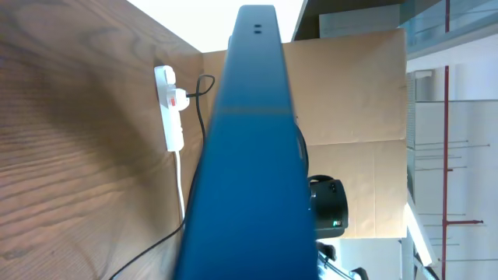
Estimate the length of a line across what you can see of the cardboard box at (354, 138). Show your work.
True size ≈ 79.5 cm
Edges: (343, 36), (366, 237)
Size in the image = √((366 − 343)² + (237 − 36)²) = 202 px
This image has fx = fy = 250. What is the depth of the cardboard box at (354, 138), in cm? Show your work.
Distance = focal length × true size ÷ size in the image = 250 × 79.5 ÷ 202 = 98.4 cm
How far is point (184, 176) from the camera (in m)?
0.728
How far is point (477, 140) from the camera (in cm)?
284.1
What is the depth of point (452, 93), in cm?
265.5
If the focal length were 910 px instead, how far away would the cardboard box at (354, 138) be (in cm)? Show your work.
Distance = focal length × true size ÷ size in the image = 910 × 79.5 ÷ 202 = 358.1 cm
